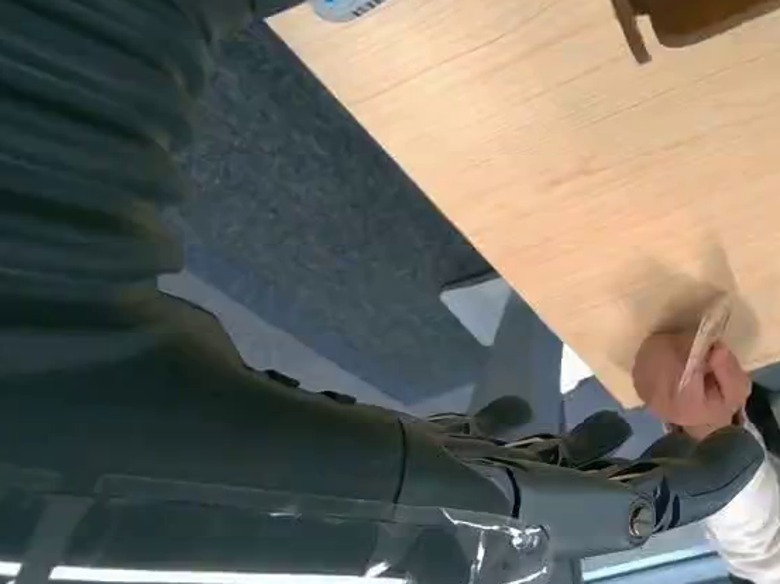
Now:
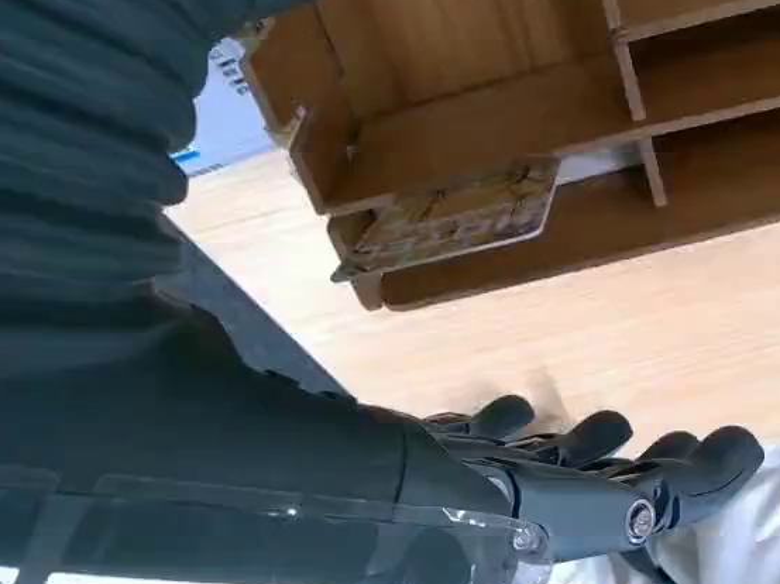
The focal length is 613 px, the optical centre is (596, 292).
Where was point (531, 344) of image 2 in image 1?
[700, 206]
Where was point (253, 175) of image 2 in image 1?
[409, 16]
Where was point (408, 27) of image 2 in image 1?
out of view
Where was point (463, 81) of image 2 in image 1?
out of view
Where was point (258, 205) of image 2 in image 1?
[415, 57]
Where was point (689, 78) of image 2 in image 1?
out of view
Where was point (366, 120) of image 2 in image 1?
out of view
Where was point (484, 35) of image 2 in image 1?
out of view
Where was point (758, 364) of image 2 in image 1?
out of view
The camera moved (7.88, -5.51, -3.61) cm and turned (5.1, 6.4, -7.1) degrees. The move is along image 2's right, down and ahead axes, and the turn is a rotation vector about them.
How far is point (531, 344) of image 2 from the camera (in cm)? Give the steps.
Same point in image 1: (700, 206)
Lens distortion: small
Without the rotation = (700, 206) rotated by (-5.1, -6.4, 7.1) degrees = (636, 271)
Shift in x = 636 - 531 = 105 px
Pixels from centre = 636 - 596 = 40 px
Depth = (focal length · move right - pixels from centre · move ahead) / shift = (613 · 7.88 - 40 · (-3.61)) / 105 = (4830.44 - (-144.4)) / 105 = 4974.84 / 105 = 47.4 cm
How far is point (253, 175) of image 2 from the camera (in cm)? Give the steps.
Same point in image 1: (409, 16)
Lens distortion: small
Without the rotation = (409, 16) rotated by (-5.1, -6.4, 7.1) degrees = (373, 45)
Shift in y = 45 - 175 = -130 px
Pixels from centre = 45 - 292 = -247 px
Depth = (focal length · move down - pixels from centre · move ahead) / shift = (613 · (-5.51) - (-247) · (-3.61)) / (-130) = (-3377.63 - 891.67) / (-130) = -4269.3 / (-130) = 32.8 cm
